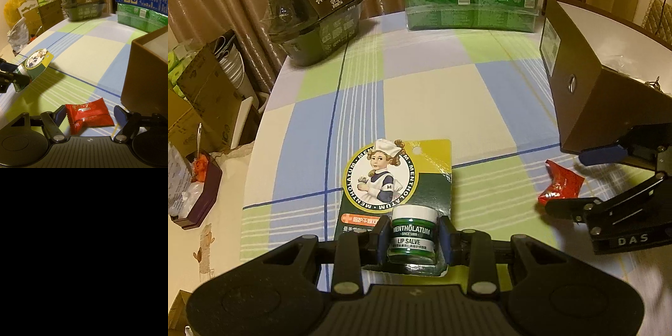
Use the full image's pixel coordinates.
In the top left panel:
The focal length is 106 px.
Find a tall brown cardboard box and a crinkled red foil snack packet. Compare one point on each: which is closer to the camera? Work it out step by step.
Tall brown cardboard box: pixel (147, 75), depth ≈ 9.2 cm
Crinkled red foil snack packet: pixel (89, 117), depth ≈ 14.8 cm
Comparison: 9.2 < 14.8
Answer: tall brown cardboard box
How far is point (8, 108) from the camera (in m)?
0.187
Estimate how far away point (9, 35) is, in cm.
72.6
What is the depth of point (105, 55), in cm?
26.1
